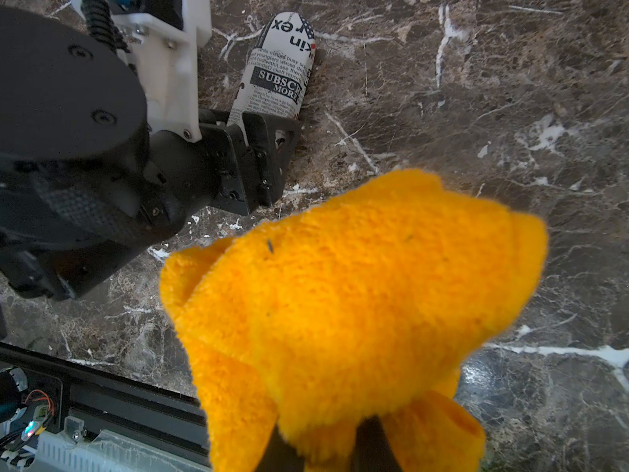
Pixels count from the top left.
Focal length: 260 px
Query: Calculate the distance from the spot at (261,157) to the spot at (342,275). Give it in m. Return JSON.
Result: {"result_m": 0.161}
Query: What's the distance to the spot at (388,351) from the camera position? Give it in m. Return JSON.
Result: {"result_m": 0.064}
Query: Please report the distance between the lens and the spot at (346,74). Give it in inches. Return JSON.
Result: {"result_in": 10.3}
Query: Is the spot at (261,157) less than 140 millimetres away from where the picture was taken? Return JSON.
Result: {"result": false}
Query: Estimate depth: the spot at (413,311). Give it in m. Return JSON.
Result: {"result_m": 0.064}
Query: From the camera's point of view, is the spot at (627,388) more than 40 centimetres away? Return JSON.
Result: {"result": false}
